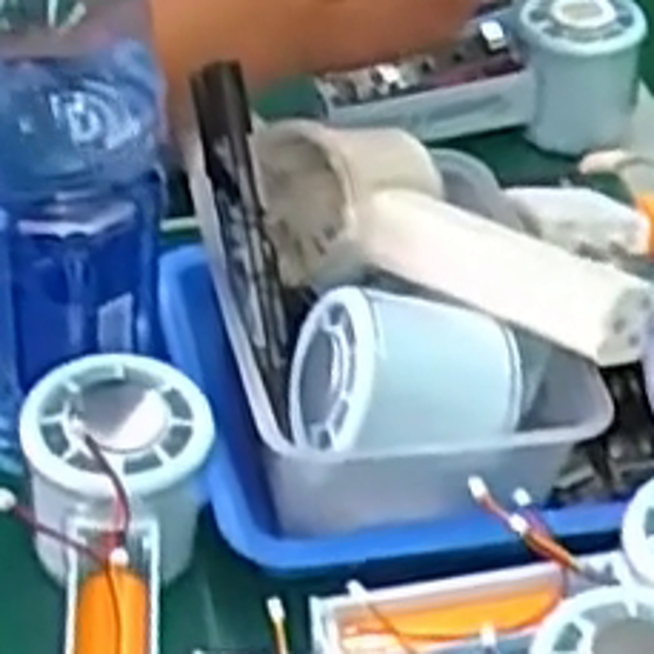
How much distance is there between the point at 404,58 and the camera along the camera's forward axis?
730 mm

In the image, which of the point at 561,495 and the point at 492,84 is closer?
the point at 561,495

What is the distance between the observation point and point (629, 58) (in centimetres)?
78.5

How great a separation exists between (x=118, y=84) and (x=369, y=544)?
0.531 ft

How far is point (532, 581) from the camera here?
0.497 m

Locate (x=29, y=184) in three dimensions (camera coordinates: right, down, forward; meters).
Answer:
(-0.086, -0.041, 0.488)

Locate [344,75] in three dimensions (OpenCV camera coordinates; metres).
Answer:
(0.008, -0.108, 0.728)

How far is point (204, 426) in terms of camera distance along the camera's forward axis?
19.84 inches

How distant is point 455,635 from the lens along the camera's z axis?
1.585ft

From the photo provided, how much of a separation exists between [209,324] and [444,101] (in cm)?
18.1

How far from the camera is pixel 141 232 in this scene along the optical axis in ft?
1.737

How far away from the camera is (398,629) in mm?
487

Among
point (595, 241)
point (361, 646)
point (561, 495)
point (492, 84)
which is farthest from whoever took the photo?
point (492, 84)

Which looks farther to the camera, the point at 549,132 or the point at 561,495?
the point at 549,132

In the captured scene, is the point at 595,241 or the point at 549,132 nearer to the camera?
the point at 595,241

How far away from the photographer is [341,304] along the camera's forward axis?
20.22 inches

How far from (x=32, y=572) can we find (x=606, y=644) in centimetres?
22.1

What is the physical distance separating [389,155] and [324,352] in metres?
0.099

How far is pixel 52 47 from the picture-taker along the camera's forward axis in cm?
50.3

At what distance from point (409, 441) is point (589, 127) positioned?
0.375 m

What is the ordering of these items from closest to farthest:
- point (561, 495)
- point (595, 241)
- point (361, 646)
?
1. point (361, 646)
2. point (561, 495)
3. point (595, 241)

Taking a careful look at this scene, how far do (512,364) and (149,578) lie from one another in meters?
0.131

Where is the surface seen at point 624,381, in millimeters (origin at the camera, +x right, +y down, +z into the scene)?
(107, 20, 603)
